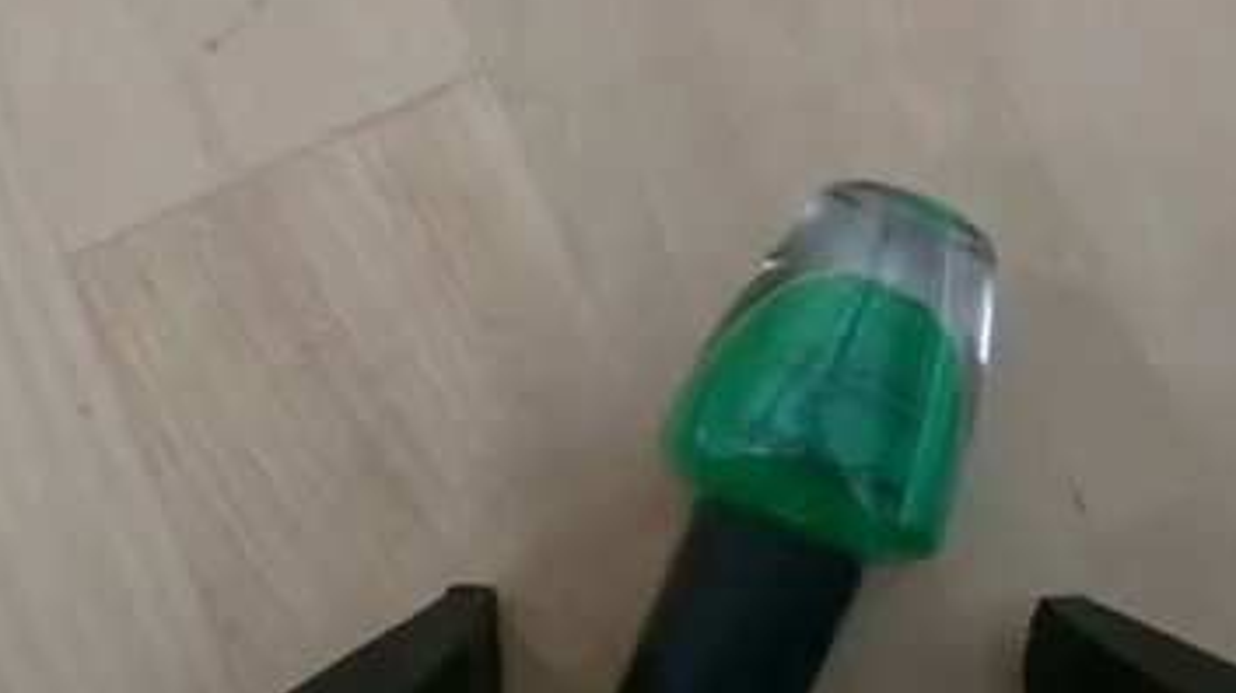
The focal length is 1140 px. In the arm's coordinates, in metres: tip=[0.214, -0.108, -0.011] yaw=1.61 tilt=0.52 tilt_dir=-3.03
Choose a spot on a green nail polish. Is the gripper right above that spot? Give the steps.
Green nail polish: pixel (800, 505)
Going straight down, the gripper lands at: (751, 633)
Gap right in the picture ~ 0.003 m
Gap up in the picture ~ 0.011 m
Picture right, in the arm's axes = (cos(yaw), sin(yaw)) = (cos(1.61), sin(1.61)) = (-0.039, 0.999)
Picture up, in the arm's axes = (-sin(yaw), cos(yaw)) = (-0.999, -0.039)
Move = gap right * picture right + gap up * picture up = 0.003 * (-0.039, 0.999) + 0.011 * (-0.999, -0.039) = (-0.011, 0.003) m
New position = tip + move = (0.214, -0.108) + (-0.011, 0.003) = (0.203, -0.105) m
Distance to move = sqrt((-0.011)**2 + 0.003**2) = 0.011 m
Lined up (within 0.02 m)? 0.011 < 0.02, so yes
